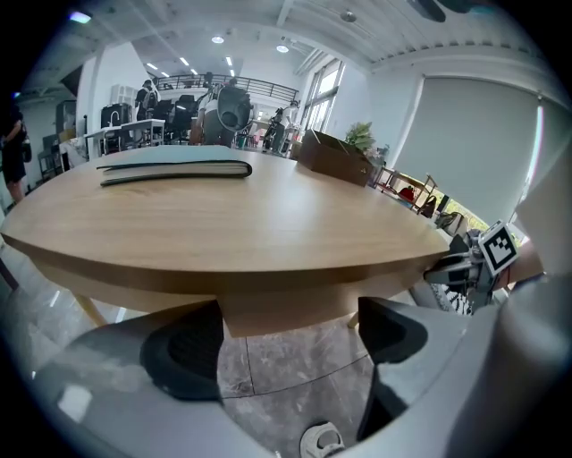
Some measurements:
> Less than 0.19m between the lens and the spot at pixel (239, 184)?
Yes.
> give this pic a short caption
gripper view of a table in a bright workspace
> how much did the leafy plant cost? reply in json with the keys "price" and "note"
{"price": null, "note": "can't tell the plant's price from a photo"}
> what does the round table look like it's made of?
it looks like light-coloured wood or a wood-look laminate.
> What's the depth of the spot at pixel (283, 139) in this frame in m? No need to be exact.
About 3.20m.
> Does the camera see the spot at pixel (332, 113) from a shorter distance than the brown box located at (336, 161)?
No.
> Tell me which of the spot at pixel (211, 173) and the spot at pixel (269, 175) is more distant from the lens.
The spot at pixel (269, 175).
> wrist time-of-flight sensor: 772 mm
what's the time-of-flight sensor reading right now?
772 mm
